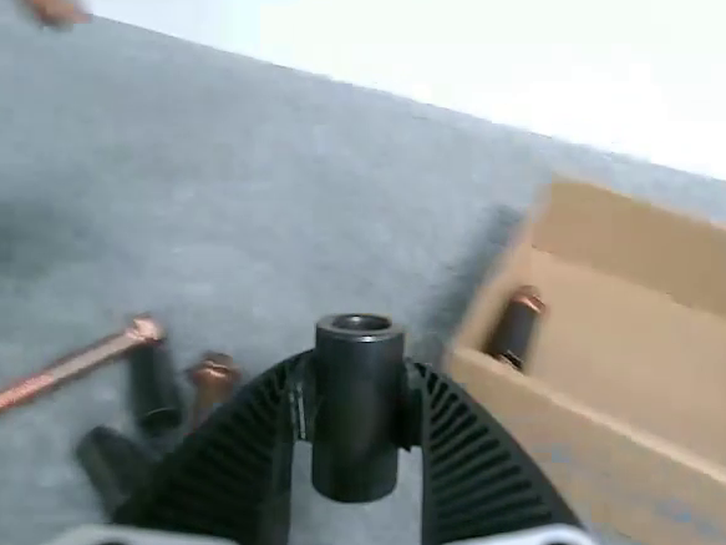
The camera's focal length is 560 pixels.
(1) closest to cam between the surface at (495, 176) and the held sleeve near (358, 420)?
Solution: The held sleeve near (358, 420)
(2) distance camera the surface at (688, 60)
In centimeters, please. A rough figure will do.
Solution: 37 cm
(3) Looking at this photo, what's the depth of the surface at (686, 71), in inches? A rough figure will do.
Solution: 15 in
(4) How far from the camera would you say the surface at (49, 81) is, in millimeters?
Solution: 443 mm
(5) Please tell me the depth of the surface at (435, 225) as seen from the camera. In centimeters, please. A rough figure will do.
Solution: 34 cm
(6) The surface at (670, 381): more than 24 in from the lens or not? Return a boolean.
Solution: False
